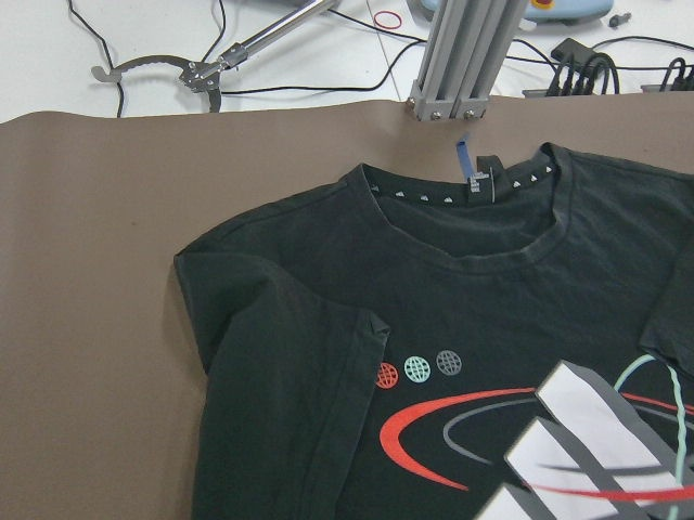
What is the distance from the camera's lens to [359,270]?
37.8 cm

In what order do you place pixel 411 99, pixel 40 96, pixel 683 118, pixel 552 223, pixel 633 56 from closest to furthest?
pixel 552 223 < pixel 411 99 < pixel 683 118 < pixel 40 96 < pixel 633 56

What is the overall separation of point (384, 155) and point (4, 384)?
1.076ft

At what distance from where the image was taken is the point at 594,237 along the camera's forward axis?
416 millimetres

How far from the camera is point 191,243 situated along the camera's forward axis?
14.68 inches

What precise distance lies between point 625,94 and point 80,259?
53.3cm

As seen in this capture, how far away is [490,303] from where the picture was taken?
14.70 inches

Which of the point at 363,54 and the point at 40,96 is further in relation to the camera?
the point at 363,54

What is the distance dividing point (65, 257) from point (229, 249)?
117 mm

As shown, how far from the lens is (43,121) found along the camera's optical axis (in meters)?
0.421

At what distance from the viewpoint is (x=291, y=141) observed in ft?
1.457

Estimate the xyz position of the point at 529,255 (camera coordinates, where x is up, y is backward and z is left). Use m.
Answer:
(0.006, -0.396, -0.143)

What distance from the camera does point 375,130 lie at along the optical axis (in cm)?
45.9

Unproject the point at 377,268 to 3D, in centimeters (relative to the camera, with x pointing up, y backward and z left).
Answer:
(-0.4, -38.0, -2.3)

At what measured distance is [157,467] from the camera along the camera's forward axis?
298 mm

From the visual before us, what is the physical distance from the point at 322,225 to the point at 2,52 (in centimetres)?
51.8

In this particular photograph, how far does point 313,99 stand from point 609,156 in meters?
0.345

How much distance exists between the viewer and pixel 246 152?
0.433 meters

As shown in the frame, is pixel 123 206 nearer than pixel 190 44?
Yes

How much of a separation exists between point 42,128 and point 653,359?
511 millimetres

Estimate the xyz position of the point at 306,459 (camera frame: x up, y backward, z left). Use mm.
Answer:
(-119, -303, 25)

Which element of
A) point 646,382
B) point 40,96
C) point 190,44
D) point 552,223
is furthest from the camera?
point 190,44

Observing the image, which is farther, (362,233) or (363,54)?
(363,54)
